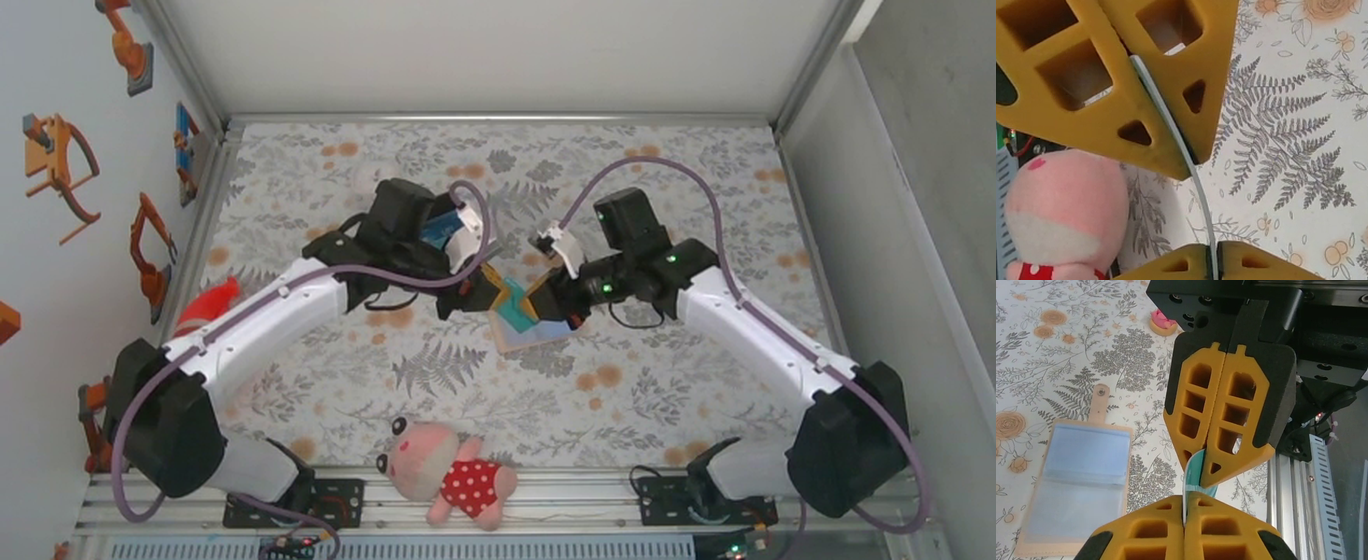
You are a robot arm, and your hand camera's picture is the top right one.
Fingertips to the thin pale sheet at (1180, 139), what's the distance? 33 mm.
